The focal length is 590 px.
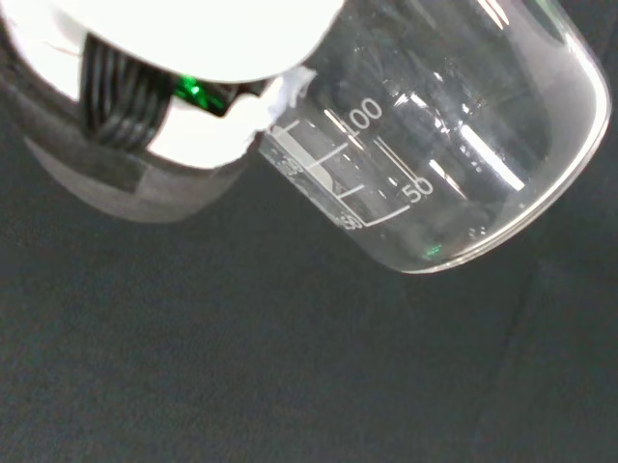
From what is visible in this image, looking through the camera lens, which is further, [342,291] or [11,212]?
[342,291]

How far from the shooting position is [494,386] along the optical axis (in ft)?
1.136

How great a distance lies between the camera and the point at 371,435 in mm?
310

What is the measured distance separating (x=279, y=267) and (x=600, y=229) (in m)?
0.224

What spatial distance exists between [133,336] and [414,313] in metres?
0.149

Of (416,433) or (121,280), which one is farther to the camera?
(416,433)

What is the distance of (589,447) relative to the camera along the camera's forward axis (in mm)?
378

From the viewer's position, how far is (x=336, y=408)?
0.990 ft

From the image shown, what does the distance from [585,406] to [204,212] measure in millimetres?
273

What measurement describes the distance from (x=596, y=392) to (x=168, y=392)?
273mm

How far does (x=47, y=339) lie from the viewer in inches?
9.66

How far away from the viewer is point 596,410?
381 mm

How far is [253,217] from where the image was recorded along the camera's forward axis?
0.284 m

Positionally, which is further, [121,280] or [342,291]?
[342,291]

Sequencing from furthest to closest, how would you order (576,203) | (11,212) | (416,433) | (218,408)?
(576,203), (416,433), (218,408), (11,212)

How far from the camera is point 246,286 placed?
0.926ft

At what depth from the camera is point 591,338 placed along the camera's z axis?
0.380 metres

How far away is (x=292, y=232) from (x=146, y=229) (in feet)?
0.231

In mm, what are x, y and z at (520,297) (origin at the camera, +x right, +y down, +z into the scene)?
(125, 39, 356)

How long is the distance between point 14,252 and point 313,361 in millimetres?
145

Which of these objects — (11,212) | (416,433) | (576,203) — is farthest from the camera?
(576,203)

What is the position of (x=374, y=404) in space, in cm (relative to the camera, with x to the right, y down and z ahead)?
(3.3, 9.1, 31.1)

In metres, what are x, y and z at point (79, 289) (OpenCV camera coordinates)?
(-0.098, 0.024, 0.251)
